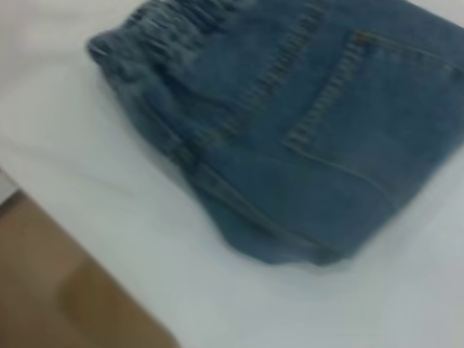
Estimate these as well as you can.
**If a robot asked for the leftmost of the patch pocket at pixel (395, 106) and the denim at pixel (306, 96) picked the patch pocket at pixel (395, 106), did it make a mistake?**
yes

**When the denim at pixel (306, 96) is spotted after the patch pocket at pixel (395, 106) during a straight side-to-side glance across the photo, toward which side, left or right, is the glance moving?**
left

